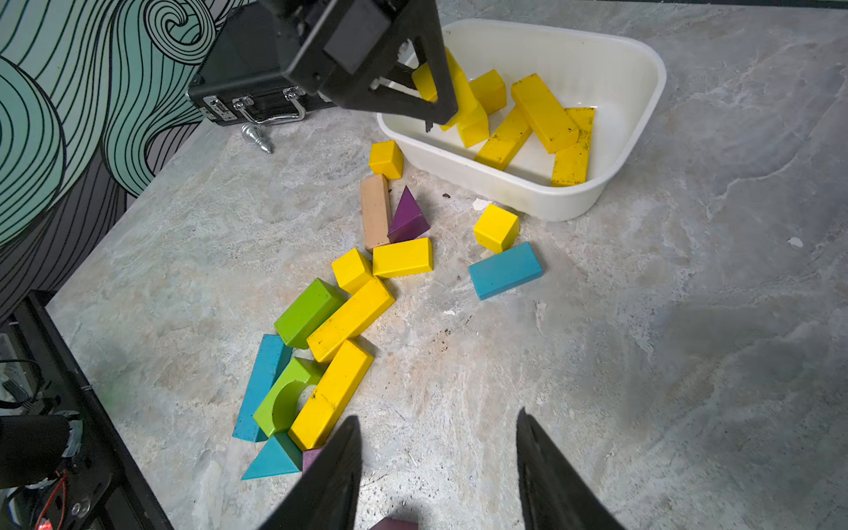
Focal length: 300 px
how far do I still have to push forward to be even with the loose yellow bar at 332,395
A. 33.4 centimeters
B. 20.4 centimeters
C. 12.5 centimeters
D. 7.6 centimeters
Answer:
C
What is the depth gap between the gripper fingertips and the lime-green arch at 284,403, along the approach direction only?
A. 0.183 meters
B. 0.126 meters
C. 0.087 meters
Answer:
B
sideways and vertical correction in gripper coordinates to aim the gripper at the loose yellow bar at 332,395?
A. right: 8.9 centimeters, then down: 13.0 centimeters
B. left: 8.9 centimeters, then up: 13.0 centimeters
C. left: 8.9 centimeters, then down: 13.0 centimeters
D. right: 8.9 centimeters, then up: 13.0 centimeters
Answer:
C
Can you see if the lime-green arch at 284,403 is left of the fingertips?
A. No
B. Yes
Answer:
B
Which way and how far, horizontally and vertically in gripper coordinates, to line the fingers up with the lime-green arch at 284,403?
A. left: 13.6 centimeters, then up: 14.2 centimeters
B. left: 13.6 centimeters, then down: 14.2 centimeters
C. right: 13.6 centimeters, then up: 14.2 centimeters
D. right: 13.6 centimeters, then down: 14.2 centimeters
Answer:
B
